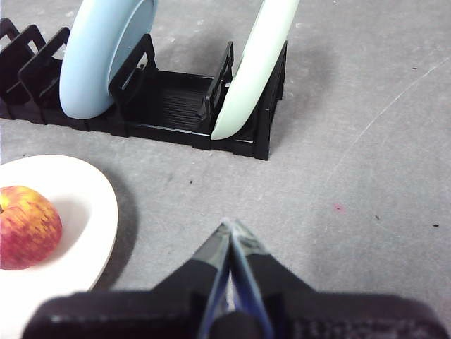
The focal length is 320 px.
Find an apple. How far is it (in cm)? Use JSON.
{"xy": [30, 222], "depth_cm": 26.5}
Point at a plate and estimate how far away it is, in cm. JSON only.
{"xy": [80, 192], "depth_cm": 34.0}
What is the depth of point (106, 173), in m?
0.370
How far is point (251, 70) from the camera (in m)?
0.248
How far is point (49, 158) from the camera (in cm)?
35.4
